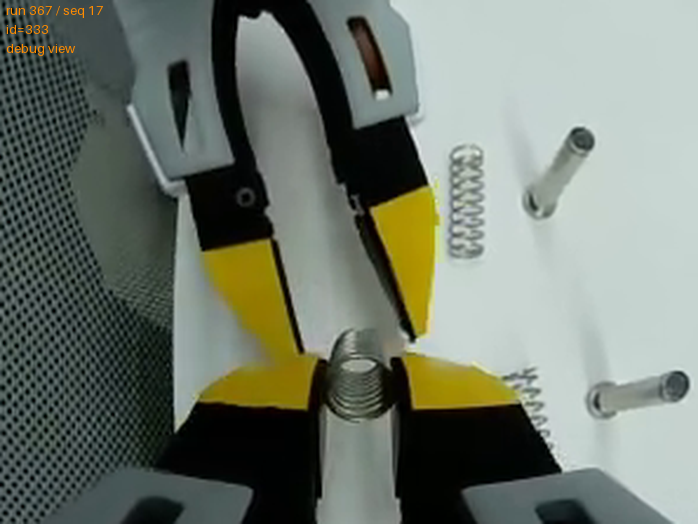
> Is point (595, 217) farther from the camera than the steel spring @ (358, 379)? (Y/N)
Y.
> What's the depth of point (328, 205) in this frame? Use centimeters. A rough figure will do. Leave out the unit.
23
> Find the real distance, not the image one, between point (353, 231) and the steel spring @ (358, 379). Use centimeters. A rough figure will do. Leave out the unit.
11
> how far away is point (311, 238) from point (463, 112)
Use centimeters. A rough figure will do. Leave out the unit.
10
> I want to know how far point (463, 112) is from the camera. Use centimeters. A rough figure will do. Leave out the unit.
24
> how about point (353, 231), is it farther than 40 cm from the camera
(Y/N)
N.
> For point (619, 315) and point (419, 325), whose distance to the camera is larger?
point (619, 315)
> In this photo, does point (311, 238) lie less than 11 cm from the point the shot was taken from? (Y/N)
N.
